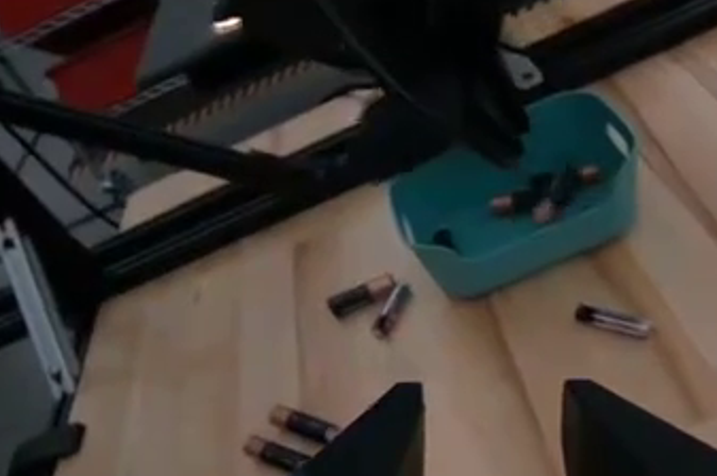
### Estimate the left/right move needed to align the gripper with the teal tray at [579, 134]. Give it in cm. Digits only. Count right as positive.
+10.0

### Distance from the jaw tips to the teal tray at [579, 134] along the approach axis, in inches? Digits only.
15.3

